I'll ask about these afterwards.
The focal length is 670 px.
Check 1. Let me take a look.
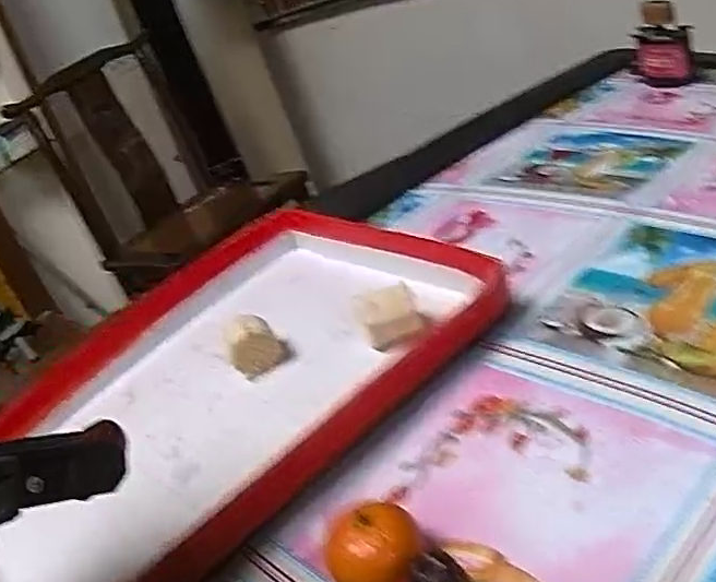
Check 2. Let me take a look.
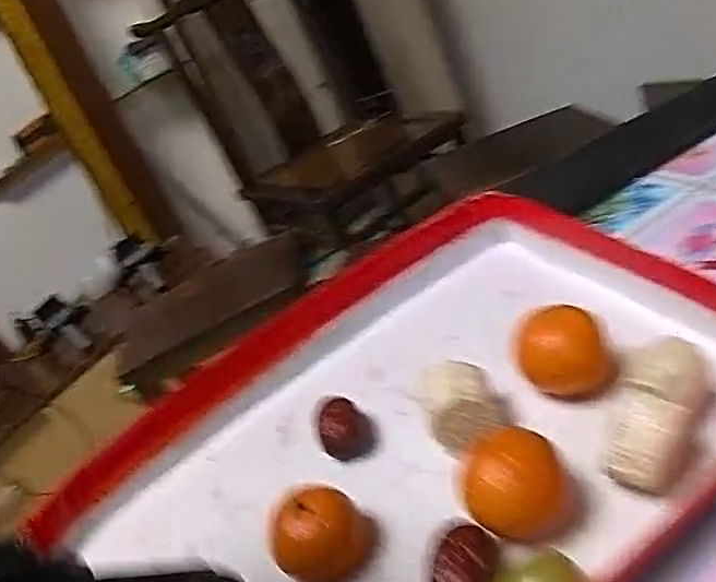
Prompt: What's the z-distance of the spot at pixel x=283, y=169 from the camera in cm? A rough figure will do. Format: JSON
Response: {"value_cm": 169}

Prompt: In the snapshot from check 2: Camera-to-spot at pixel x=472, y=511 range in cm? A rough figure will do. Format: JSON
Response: {"value_cm": 20}

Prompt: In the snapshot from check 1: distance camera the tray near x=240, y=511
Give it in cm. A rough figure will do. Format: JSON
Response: {"value_cm": 24}

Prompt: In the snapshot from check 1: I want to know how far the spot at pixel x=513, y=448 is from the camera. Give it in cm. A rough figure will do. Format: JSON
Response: {"value_cm": 26}

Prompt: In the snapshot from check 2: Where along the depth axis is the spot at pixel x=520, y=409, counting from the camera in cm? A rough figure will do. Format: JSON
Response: {"value_cm": 26}

